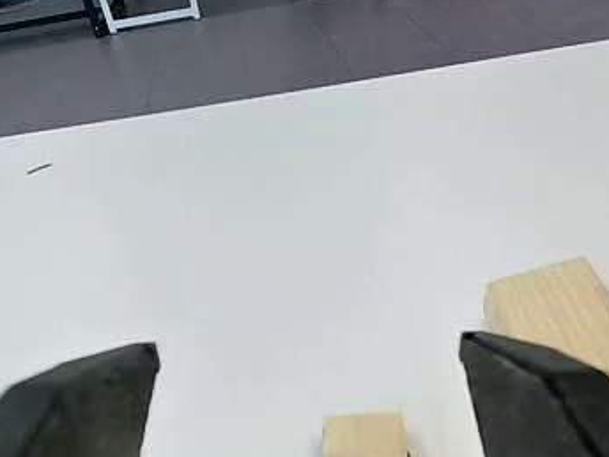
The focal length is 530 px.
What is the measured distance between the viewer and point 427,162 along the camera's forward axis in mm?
359

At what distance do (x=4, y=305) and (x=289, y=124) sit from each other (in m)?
0.242

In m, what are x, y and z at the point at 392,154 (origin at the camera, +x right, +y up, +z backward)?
(0.058, 0.047, -0.373)

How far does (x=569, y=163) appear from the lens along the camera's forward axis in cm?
33.6

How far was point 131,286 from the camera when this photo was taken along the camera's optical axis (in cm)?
28.9

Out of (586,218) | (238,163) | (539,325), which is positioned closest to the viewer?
(539,325)

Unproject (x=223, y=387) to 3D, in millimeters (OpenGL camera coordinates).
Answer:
(-34, -67, -218)

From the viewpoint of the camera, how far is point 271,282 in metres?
0.277

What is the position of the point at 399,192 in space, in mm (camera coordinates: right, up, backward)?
(57, 20, -335)

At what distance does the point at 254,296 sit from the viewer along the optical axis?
0.268 m

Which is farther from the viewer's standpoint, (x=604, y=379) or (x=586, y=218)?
(x=586, y=218)

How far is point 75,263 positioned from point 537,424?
298mm

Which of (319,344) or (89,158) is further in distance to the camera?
(89,158)

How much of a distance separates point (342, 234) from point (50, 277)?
0.171 m

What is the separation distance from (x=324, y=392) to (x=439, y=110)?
0.268 metres

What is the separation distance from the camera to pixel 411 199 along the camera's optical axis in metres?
0.327

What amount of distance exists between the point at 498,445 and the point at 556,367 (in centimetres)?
1.8

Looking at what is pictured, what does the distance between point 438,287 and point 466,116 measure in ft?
0.606

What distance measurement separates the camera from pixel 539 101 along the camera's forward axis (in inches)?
15.96

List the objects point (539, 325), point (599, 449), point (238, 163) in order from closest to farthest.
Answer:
point (599, 449)
point (539, 325)
point (238, 163)

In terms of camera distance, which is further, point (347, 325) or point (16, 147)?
point (16, 147)

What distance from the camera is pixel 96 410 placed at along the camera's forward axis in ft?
0.234

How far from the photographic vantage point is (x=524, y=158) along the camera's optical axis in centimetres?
34.8
